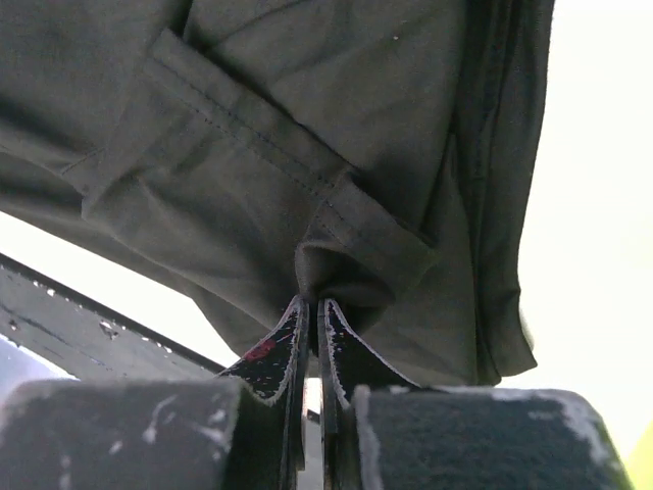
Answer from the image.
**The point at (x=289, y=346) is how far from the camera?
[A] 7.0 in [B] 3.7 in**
B

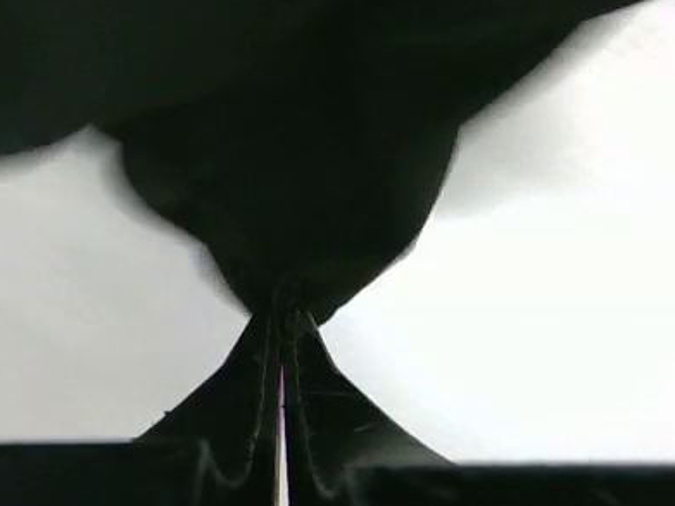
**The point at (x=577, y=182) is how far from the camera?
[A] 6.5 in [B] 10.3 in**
A

